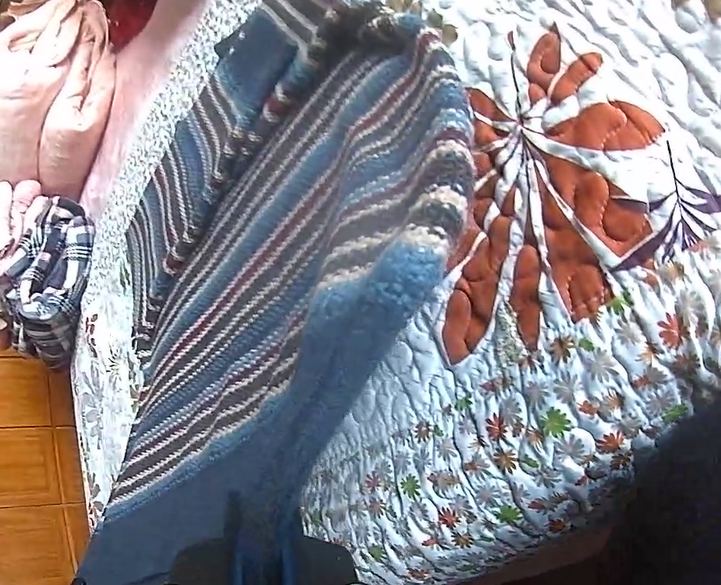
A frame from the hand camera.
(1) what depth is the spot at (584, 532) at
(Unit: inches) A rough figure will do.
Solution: 9 inches
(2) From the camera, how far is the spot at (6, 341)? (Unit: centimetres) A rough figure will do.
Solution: 110 centimetres
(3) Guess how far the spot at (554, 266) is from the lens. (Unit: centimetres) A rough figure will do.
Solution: 21 centimetres
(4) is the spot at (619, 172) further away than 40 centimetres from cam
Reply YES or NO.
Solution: NO
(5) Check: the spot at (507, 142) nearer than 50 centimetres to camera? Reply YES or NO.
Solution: YES
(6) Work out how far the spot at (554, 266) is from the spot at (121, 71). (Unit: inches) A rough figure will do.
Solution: 44 inches
